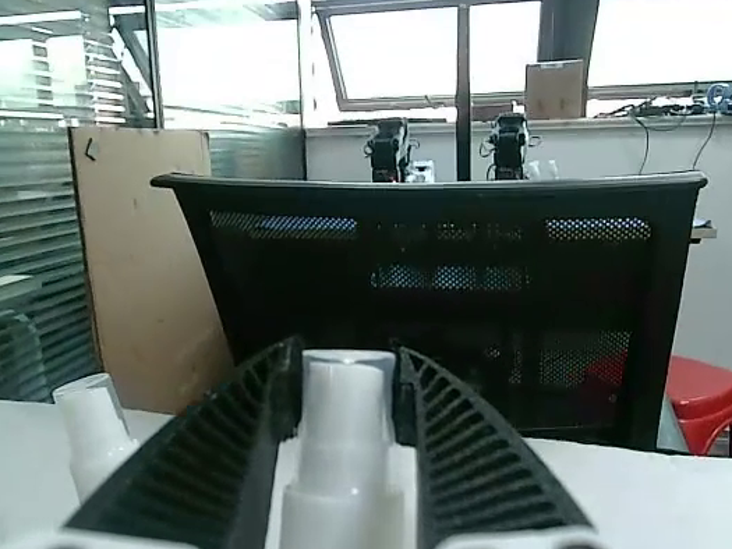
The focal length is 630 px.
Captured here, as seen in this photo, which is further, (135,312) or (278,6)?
(278,6)

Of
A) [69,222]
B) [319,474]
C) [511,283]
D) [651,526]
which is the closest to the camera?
[319,474]

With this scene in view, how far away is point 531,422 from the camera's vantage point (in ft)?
2.20

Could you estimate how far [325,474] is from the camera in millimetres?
127

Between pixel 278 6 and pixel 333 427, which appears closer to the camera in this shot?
pixel 333 427

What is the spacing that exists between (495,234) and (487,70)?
190.1cm

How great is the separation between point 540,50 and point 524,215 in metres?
1.93

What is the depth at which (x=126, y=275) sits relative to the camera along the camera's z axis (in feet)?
4.39

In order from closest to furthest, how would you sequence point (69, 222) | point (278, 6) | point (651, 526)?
point (651, 526)
point (69, 222)
point (278, 6)

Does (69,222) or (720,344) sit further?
(720,344)

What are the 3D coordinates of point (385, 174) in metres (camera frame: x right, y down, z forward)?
(0.038, -0.197, 1.238)

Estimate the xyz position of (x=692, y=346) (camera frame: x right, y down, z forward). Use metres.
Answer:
(1.124, 0.247, 2.180)

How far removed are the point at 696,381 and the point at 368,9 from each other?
1.68 meters

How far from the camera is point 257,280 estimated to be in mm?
633

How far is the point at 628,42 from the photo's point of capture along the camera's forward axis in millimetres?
2182

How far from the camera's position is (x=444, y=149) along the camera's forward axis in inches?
87.85

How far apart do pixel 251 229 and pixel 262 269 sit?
5.1 cm

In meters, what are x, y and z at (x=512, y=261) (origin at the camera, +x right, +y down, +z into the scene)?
(0.130, -0.012, 0.557)

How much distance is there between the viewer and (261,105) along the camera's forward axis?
6.543 feet

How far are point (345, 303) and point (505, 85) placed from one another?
1.86m

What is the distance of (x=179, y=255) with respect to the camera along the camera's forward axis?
5.017 ft

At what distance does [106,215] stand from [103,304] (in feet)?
0.59

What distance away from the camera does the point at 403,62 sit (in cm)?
234.2
